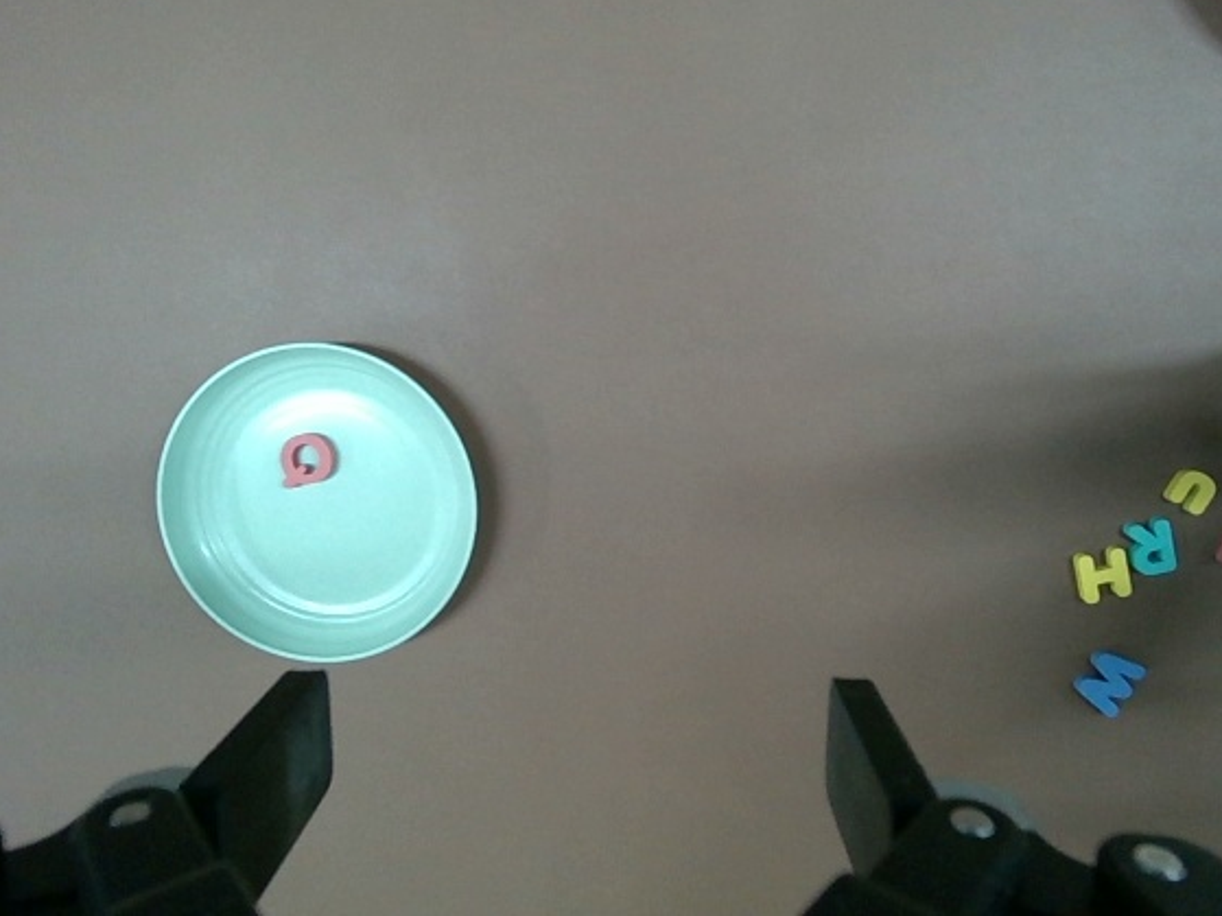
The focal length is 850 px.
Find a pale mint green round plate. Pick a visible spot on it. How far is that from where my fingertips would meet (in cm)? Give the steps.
Where the fingertips would meet: pixel (581, 720), depth ~ 16.4 cm
Pale mint green round plate: pixel (333, 567), depth ~ 53.9 cm
Ahead = object depth - fingertip depth = 53.9 - 16.4 = 37.5 cm
Right of the fingertips ~ -18.2 cm
Down from the fingertips ~ 4.4 cm
Straight-line distance = sqrt(ahead**2 + right**2 + down**2) = sqrt(37.5**2 + (-18.2)**2 + 4.4**2) = 41.9 cm
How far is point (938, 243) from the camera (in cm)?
51.4
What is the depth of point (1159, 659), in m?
0.538
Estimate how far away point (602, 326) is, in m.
0.525
